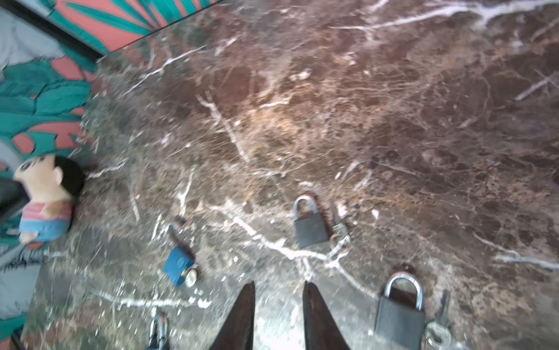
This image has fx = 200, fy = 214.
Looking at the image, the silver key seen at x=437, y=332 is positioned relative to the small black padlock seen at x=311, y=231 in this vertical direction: down.
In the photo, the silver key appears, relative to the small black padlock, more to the right.
